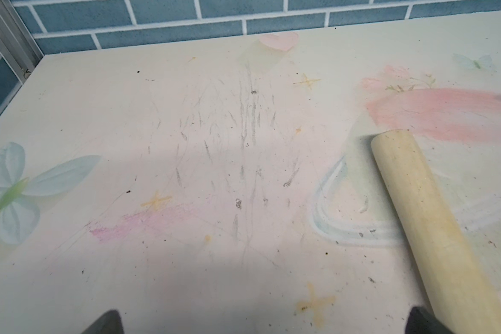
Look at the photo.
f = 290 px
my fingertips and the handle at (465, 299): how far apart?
~0.123 m
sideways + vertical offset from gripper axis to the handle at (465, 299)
0.107 m right; 0.047 m down
